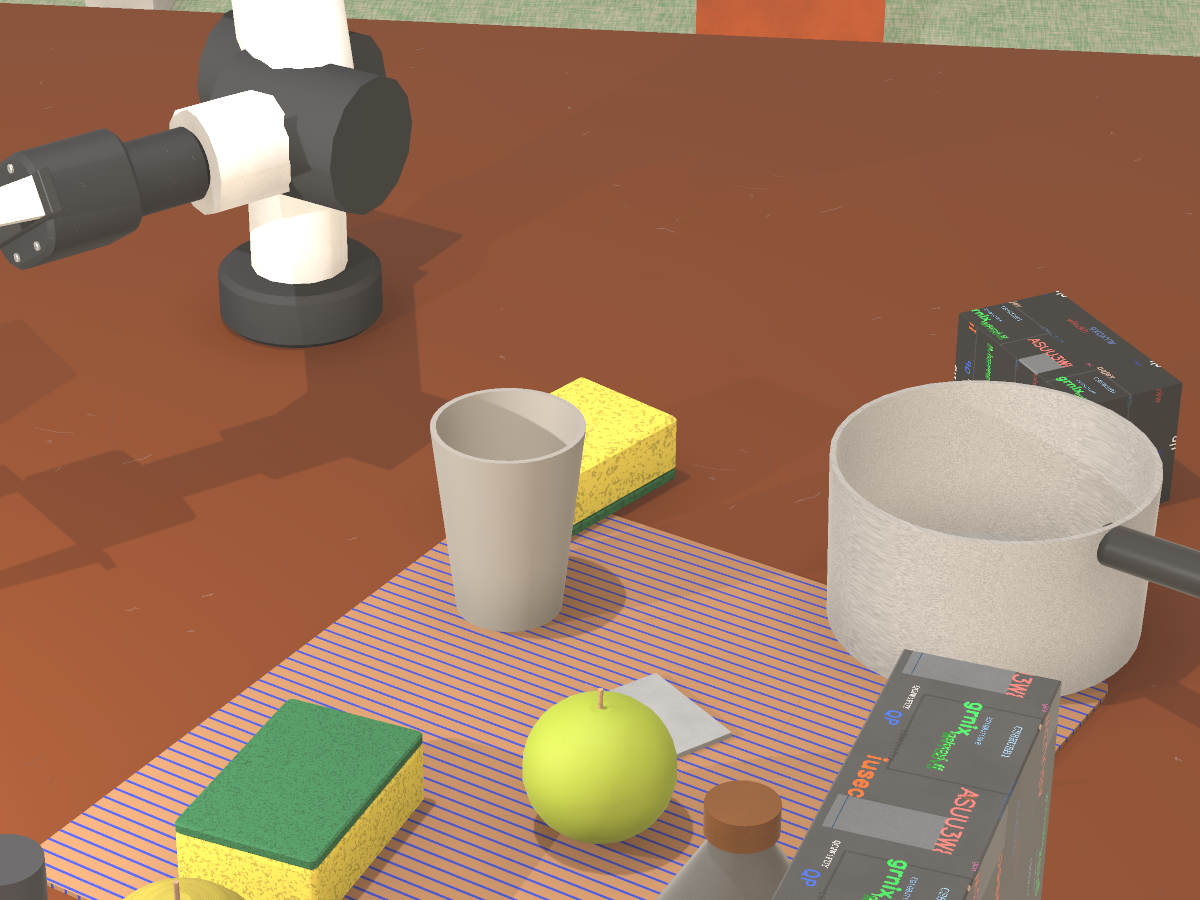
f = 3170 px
The estimated distance from the pot at (998, 492) to the sponge at (303, 805) is 0.47m.
The depth of the cup at (508, 502) is 1.60m.
In this image, the depth of the surface at (815, 823) is roughly 1.02m.
From the lens, the sponge at (303, 805) is about 1.45m away.
